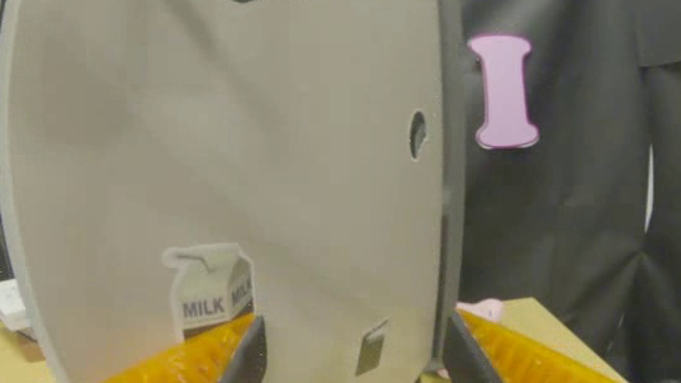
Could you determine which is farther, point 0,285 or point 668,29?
point 668,29

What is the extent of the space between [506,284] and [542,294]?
0.430 feet

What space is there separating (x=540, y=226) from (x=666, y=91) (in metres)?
0.570

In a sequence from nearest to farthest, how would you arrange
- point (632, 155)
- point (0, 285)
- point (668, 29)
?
point (0, 285)
point (668, 29)
point (632, 155)

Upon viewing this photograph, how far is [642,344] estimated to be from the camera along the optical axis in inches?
38.68

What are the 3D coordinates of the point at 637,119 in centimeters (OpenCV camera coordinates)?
(84.9, -22.2, 95.3)

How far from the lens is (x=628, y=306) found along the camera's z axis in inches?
42.55

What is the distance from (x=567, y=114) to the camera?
0.988m

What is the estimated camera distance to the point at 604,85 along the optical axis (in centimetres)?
95.5

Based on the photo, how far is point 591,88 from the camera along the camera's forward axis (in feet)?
3.164

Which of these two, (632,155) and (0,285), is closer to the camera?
(0,285)

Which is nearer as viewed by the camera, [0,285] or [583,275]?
[0,285]

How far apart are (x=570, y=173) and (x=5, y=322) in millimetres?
1332

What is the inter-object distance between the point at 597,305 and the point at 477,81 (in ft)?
2.882

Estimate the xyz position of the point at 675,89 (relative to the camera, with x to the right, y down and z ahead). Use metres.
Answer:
(0.885, -0.293, 0.801)

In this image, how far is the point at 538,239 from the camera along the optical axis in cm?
106.4

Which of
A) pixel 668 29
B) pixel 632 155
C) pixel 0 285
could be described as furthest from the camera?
pixel 632 155

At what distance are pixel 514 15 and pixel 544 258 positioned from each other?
0.770 meters

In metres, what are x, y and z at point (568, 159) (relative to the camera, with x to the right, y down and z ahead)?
(0.621, -0.094, 1.009)

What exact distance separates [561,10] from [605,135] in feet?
1.357

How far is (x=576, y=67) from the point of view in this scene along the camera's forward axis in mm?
960

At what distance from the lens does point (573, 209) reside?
1036mm

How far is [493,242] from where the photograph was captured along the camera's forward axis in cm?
107.5
